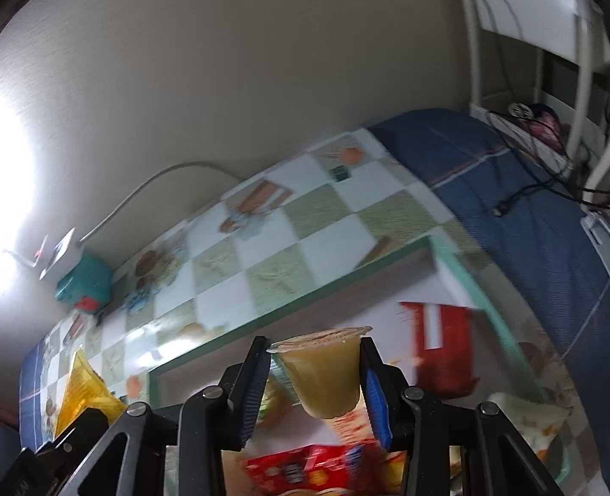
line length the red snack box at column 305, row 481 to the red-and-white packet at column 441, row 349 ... 12 cm
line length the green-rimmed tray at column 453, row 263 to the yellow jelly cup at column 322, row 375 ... 14 cm
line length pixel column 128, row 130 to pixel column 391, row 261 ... 35 cm
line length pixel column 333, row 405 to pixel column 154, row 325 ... 27 cm
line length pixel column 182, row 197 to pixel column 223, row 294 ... 18 cm
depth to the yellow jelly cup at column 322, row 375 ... 10 cm
